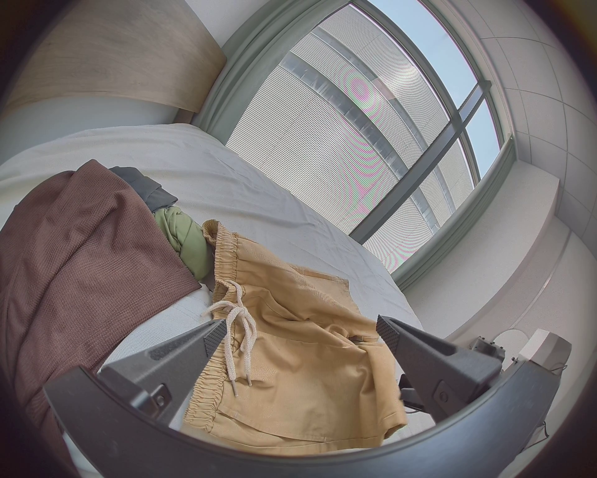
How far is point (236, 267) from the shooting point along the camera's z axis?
0.679 ft

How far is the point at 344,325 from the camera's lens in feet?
0.887

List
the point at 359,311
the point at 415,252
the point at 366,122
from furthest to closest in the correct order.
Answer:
the point at 415,252, the point at 366,122, the point at 359,311

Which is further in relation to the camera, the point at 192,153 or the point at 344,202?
the point at 344,202

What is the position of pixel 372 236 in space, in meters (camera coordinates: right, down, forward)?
(0.707, -0.023, 1.462)

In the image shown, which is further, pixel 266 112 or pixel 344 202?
pixel 344 202

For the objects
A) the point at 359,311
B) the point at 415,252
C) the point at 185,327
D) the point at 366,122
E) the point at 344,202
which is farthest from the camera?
the point at 415,252

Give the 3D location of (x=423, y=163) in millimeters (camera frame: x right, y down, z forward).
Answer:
(1137, -684, 1149)

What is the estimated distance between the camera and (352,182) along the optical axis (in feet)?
4.184

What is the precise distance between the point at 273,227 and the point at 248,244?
11.37 inches

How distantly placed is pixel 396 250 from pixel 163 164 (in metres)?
1.948

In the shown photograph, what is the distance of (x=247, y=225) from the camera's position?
1.360ft

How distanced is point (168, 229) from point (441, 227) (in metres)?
2.165

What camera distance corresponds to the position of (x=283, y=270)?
22.4 centimetres

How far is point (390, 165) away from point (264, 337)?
1.549 metres

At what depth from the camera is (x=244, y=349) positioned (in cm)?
15.9

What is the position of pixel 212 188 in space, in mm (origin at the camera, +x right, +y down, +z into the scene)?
(-247, -146, 423)

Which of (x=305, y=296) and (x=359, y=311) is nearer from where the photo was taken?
(x=305, y=296)

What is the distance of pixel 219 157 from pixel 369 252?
140.3 centimetres

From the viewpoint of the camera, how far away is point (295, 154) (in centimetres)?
109.8

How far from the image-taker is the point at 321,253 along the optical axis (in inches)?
24.14

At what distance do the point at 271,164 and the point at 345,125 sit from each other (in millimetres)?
625

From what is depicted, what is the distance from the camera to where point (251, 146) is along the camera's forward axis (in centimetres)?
102.0
